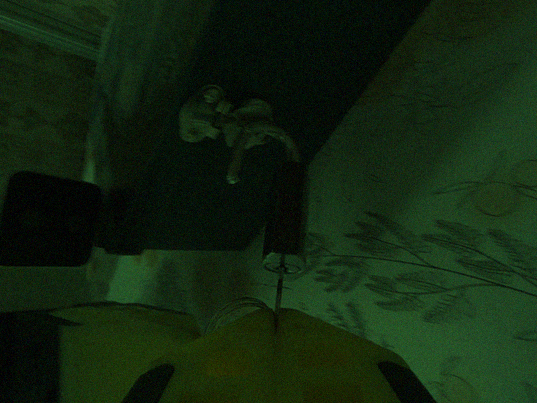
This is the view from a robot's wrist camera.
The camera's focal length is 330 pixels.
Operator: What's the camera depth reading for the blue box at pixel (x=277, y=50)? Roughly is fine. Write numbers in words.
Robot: Eleven centimetres.
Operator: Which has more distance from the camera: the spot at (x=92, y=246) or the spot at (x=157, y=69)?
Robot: The spot at (x=92, y=246).
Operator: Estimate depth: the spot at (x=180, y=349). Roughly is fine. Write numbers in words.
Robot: Seven centimetres.
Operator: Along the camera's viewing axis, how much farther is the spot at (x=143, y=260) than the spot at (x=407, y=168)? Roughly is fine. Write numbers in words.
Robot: Twenty centimetres.
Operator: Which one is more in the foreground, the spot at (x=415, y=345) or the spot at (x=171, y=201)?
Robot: The spot at (x=415, y=345).
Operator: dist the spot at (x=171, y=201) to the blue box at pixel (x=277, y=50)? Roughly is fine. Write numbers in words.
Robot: Seven centimetres.
